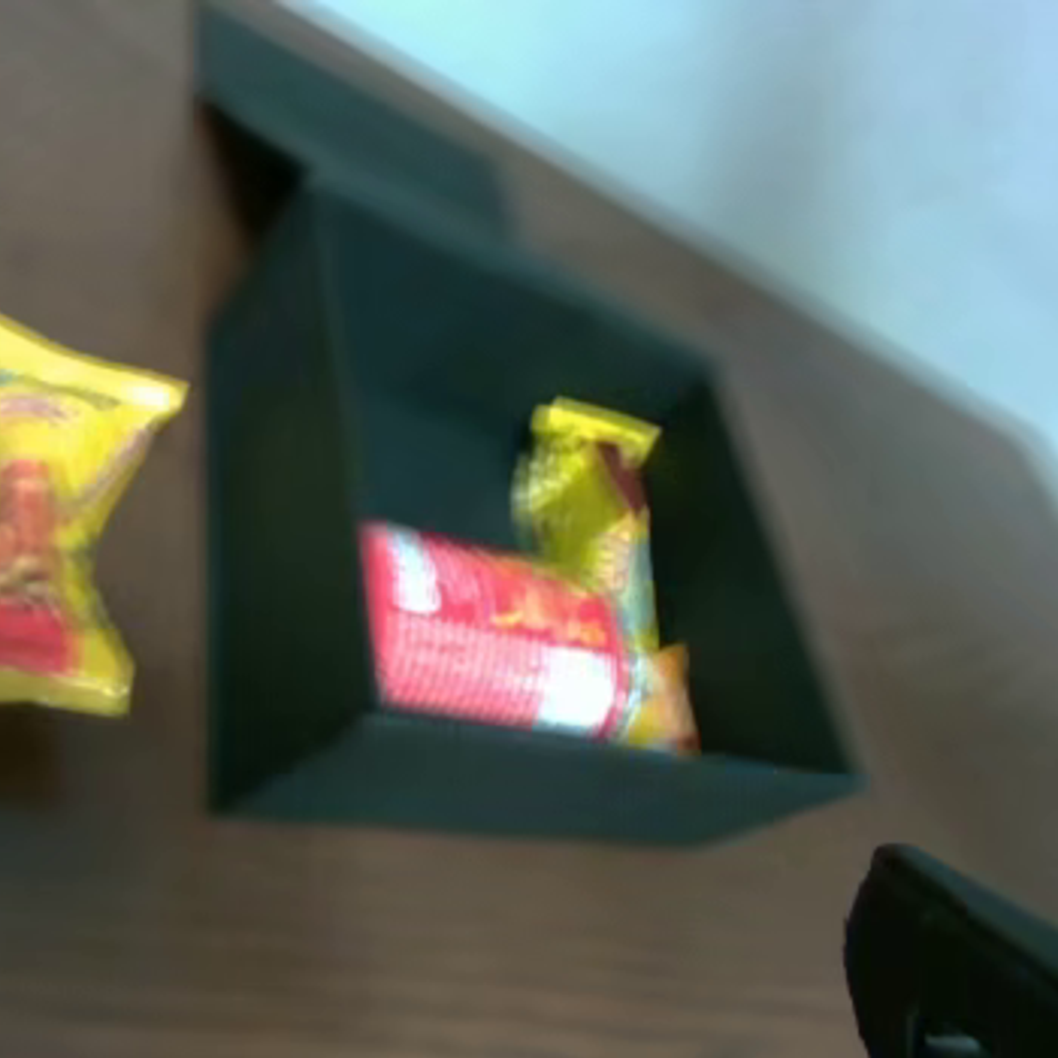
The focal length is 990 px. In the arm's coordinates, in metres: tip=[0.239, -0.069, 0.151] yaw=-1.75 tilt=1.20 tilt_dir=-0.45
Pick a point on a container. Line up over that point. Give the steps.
Container: pixel (267, 518)
Spot straight below the gripper: left of the picture
Error right in the picture ≈ 0.038 m
Error up in the picture ≈ 0.145 m
Picture right, in the arm's axes = (cos(yaw), sin(yaw)) = (cos(-1.75), sin(-1.75)) = (-0.178, -0.984)
Picture up, in the arm's axes = (-sin(yaw), cos(yaw)) = (0.984, -0.178)
Move = error right × picture right + error up × picture up = 0.038 × (-0.178, -0.984) + 0.145 × (0.984, -0.178) = (0.136, -0.063) m
Target = tip + move = (0.239, -0.069) + (0.136, -0.063) = (0.375, -0.132) m
Distance to move = √(0.136² + (-0.063)²) = 0.150 m
Already lined up (within 0.02 m)? 0.150 ≥ 0.02, so no
